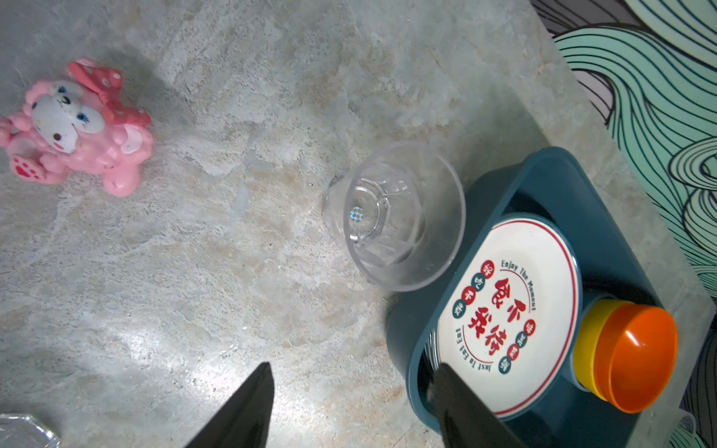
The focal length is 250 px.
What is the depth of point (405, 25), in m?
0.235
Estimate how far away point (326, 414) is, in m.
0.240
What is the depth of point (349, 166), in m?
0.228
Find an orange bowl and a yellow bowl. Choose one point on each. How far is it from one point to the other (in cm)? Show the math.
Orange bowl: at (636, 352), depth ≈ 30.0 cm
Yellow bowl: at (603, 308), depth ≈ 28.5 cm
Difference in the image plane ≈ 7.5 cm
Depth difference = 30.0 − 28.5 = 1.5 cm
Straight-line distance = √(difference in the image plane² + depth difference²) = √(7.5² + 1.5²) = 7.6 cm
